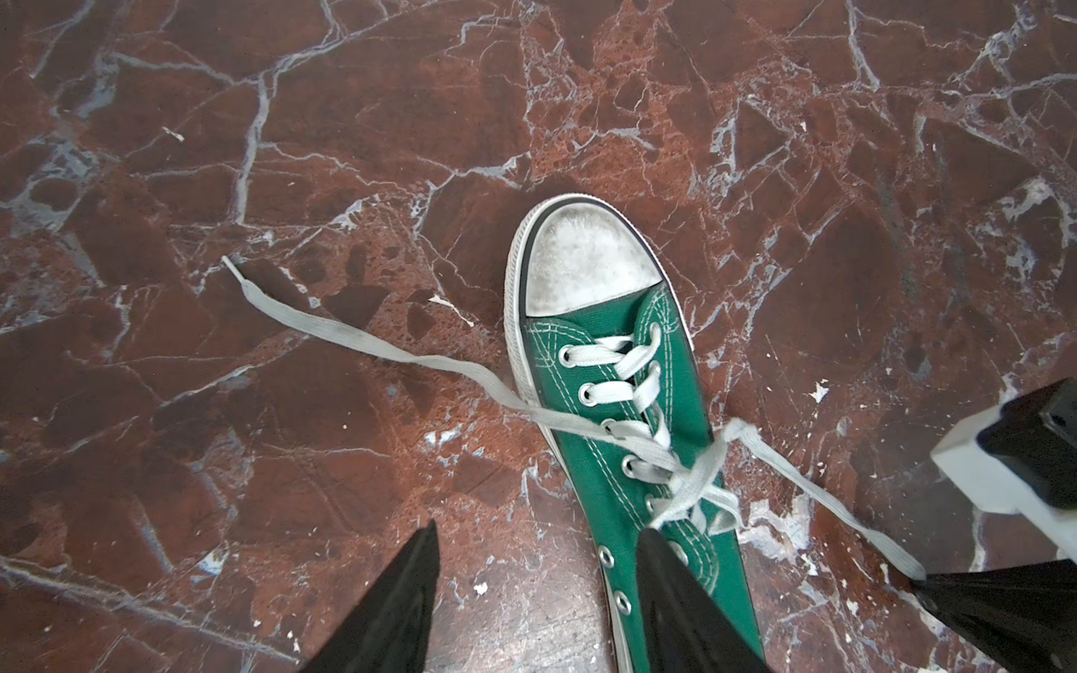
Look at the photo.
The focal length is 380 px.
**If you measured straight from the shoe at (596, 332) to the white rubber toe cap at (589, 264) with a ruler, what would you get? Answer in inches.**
roughly 1.2 inches

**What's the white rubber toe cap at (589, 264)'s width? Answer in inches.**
roughly 2.3 inches

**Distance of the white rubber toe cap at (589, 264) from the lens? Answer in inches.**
roughly 6.9 inches

